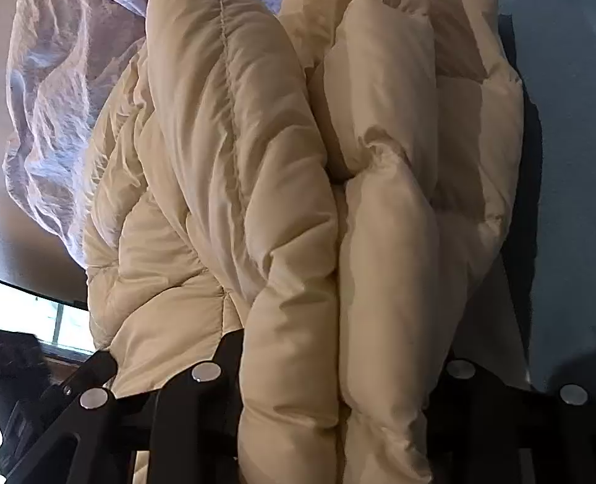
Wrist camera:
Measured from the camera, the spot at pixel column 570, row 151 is 3.6 inches away.
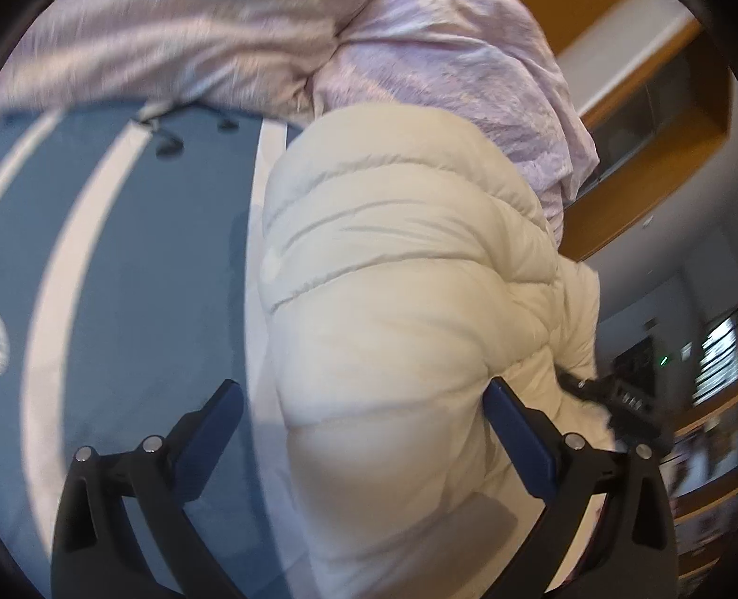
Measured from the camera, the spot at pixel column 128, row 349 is 4.2 inches away.
